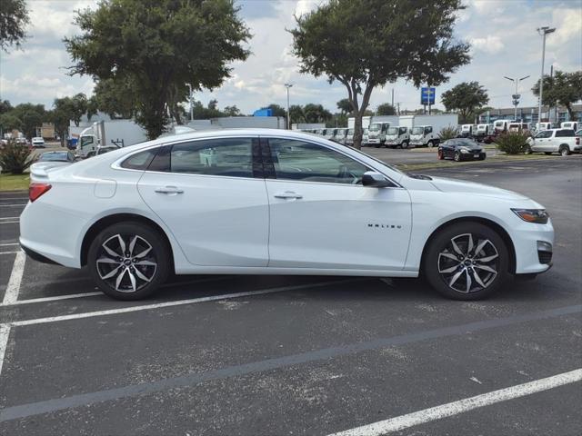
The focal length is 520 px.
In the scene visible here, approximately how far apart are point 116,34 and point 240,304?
1951cm

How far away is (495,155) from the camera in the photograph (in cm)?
3362

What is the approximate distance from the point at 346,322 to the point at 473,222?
4.96 feet

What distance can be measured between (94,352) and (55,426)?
944mm

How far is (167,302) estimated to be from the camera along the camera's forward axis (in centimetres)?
473

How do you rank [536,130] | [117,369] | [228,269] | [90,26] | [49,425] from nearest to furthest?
[49,425] → [117,369] → [228,269] → [90,26] → [536,130]

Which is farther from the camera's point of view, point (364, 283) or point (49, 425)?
point (364, 283)

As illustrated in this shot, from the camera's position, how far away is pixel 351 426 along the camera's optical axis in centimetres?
273

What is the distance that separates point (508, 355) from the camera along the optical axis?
3596 mm

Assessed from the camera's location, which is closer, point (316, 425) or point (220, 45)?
point (316, 425)

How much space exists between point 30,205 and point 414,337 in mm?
3566

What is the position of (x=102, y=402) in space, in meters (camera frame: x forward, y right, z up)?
(2.96, -1.08, -1.06)

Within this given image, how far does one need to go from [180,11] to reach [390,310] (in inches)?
775

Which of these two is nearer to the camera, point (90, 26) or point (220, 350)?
point (220, 350)

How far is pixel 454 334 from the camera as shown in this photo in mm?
3965

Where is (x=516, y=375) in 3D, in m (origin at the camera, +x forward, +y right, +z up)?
(3.31, 1.44, -1.01)

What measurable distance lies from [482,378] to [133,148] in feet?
11.5

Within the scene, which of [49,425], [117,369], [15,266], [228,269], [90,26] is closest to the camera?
[49,425]

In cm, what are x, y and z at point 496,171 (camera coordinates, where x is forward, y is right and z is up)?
(2159, 862, 196)

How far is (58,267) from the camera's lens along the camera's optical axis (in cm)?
597

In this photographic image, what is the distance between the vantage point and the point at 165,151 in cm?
471

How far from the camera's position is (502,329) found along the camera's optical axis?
161 inches

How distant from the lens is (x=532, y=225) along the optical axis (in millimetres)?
4652
